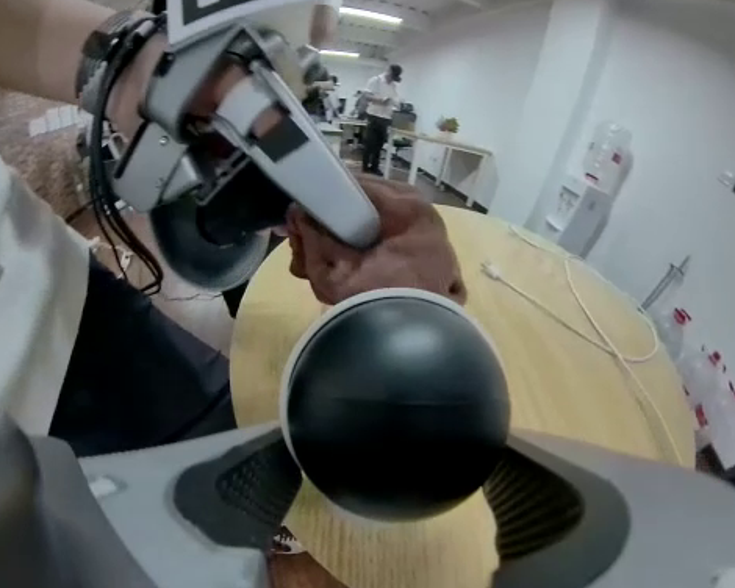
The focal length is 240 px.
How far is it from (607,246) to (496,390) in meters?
1.875

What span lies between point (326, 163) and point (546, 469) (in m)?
0.145

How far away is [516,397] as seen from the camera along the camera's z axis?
0.143 metres

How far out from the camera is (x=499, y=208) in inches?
76.76

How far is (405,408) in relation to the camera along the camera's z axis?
69mm

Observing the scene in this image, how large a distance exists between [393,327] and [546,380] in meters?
0.168

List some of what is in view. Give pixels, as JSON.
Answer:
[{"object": "brown cloth", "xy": [371, 254]}]

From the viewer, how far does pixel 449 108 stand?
8.090ft

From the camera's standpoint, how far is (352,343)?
0.078 meters

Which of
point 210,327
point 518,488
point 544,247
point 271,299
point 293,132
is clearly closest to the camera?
point 518,488

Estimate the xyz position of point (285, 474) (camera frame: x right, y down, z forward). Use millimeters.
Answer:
(-39, 81, 88)

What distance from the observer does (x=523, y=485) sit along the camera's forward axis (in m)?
0.060

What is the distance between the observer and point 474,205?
95.61 inches

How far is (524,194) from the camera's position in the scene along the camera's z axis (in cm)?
163.7

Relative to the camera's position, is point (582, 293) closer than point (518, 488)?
No

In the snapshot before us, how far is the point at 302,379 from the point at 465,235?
343 mm

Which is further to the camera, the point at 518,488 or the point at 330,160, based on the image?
the point at 330,160

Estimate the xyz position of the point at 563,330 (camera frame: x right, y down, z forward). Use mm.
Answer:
(210, 37, 202)
